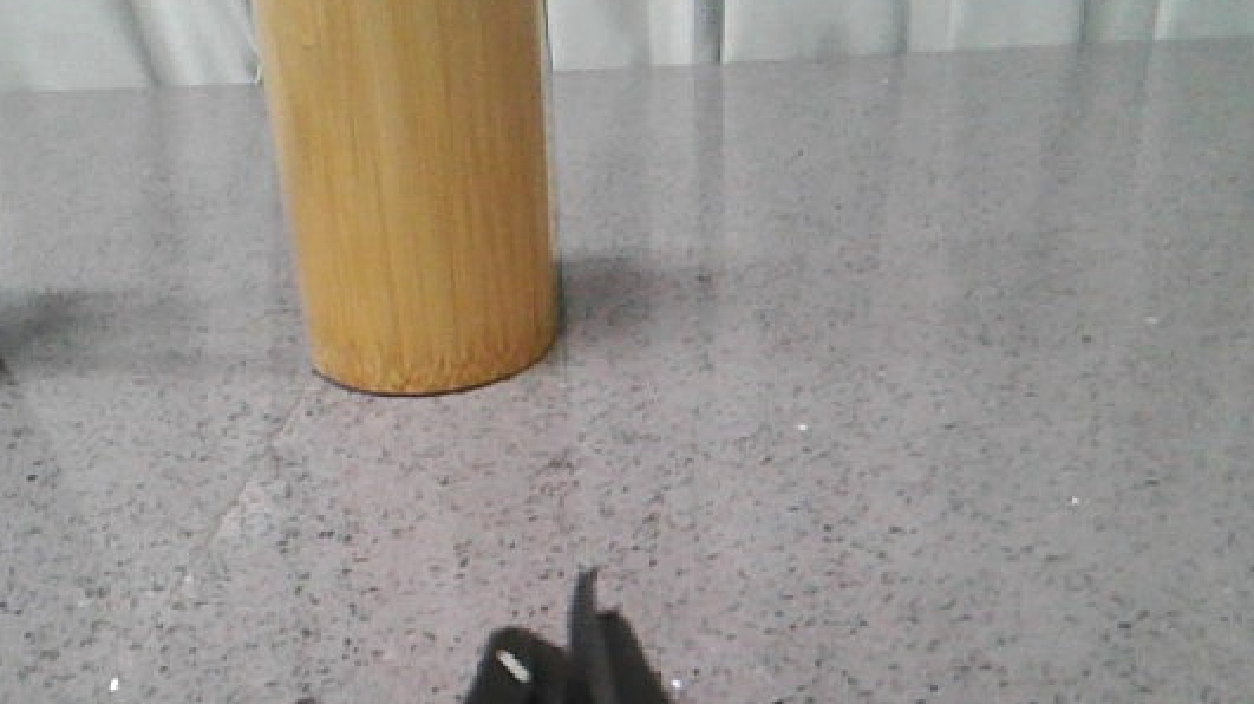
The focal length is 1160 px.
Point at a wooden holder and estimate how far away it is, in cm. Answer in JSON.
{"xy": [397, 12], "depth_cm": 29.9}
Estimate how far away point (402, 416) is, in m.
0.340
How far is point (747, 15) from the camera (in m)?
0.722
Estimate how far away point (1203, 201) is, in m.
0.454
